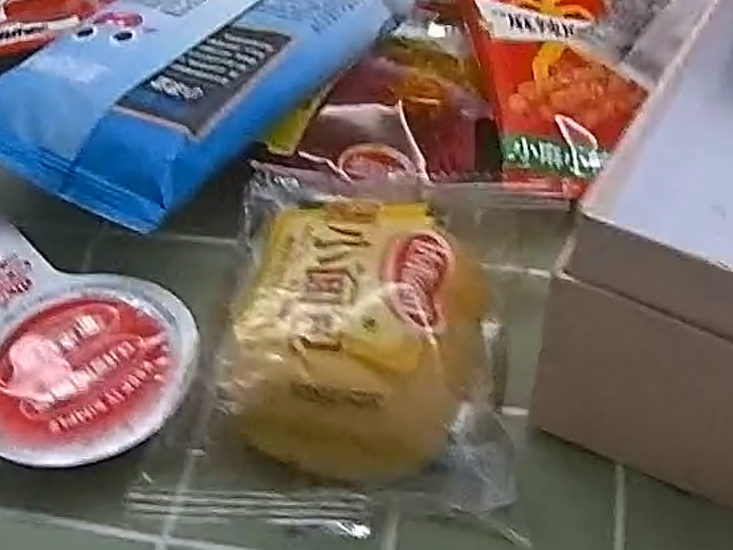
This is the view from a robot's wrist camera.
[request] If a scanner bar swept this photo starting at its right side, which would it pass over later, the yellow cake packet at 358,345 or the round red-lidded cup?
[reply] the round red-lidded cup
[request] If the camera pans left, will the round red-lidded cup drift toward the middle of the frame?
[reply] yes
